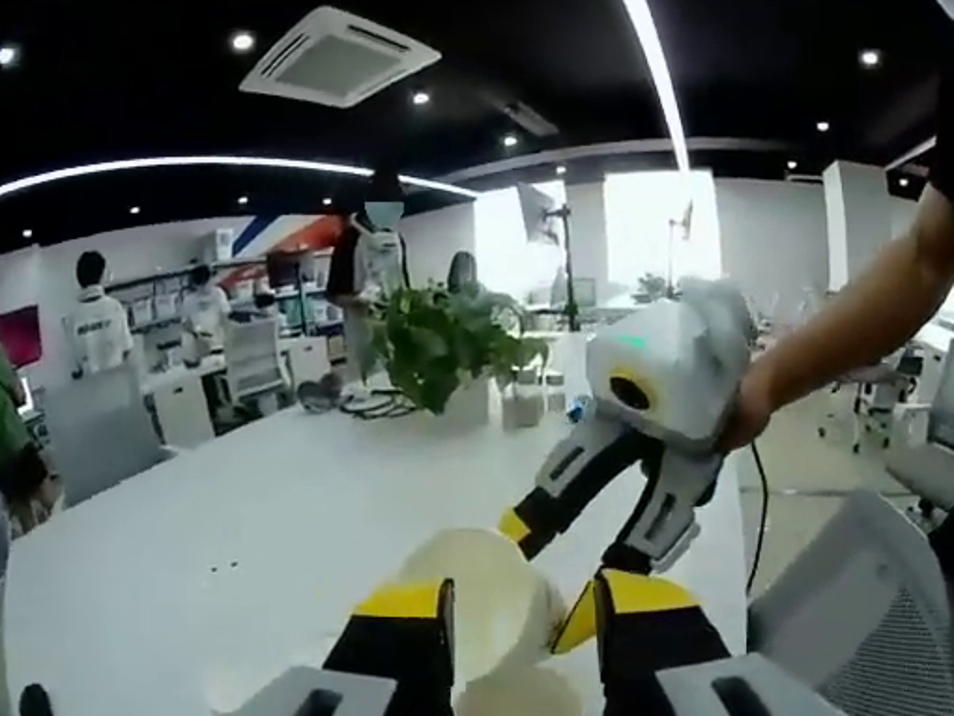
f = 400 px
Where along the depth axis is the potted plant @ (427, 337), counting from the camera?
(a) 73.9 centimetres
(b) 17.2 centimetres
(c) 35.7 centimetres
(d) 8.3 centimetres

a

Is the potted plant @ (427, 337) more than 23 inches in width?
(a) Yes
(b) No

b

